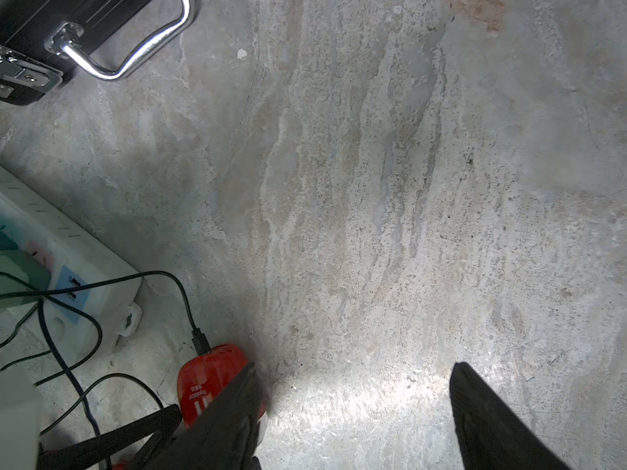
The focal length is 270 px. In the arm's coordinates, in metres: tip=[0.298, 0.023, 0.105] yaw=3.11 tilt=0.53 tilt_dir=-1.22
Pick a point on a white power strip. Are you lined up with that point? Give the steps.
White power strip: at (80, 262)
Where the gripper would land: (384, 302)
Gap right in the picture ≈ -0.244 m
Gap up in the picture ≈ 0.022 m
Picture right, in the arm's axes = (cos(yaw), sin(yaw)) = (cos(3.11), sin(3.11)) = (-1.000, 0.032)
Picture up, in the arm's axes = (-sin(yaw), cos(yaw)) = (-0.032, -1.000)
Move = gap right · picture right + gap up · picture up = -0.244 · (-1.000, 0.032) + 0.022 · (-0.032, -1.000) = (0.243, -0.030) m
Goal = tip + move = (0.298, 0.023) + (0.243, -0.030) = (0.541, -0.007) m
Length of the move = √(0.243² + (-0.030)²) = 0.245 m
Lined up (within 0.02 m)? 0.245 ≥ 0.02, so no
